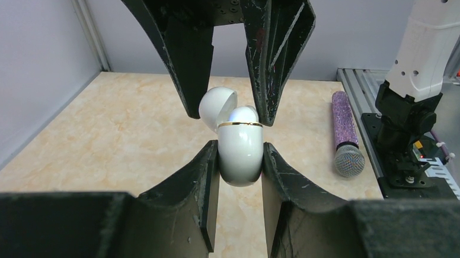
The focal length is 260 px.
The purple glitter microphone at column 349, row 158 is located 35 cm from the end effector's fingertips.
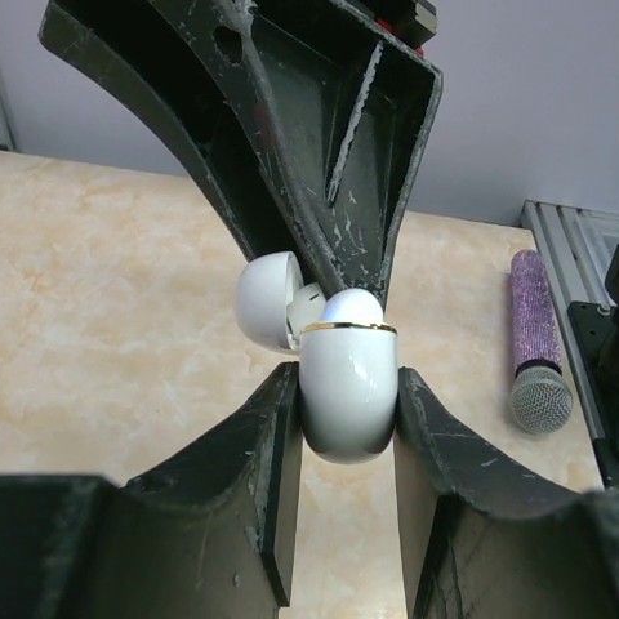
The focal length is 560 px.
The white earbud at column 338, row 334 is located 3 cm from the end effector's fingertips.
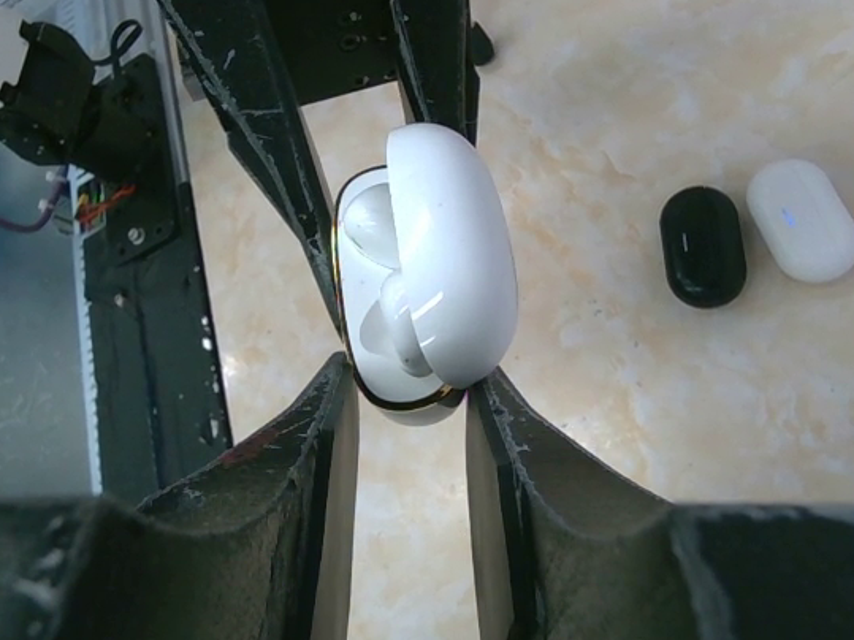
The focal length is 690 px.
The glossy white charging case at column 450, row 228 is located 5 cm from the end effector's fingertips.
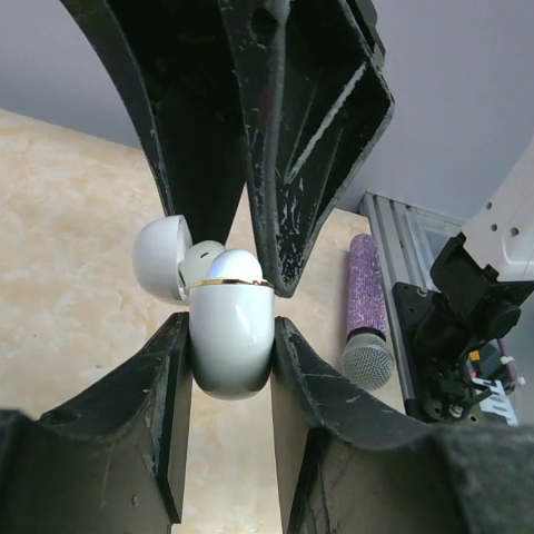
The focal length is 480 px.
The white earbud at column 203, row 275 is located 3 cm from the end effector's fingertips.
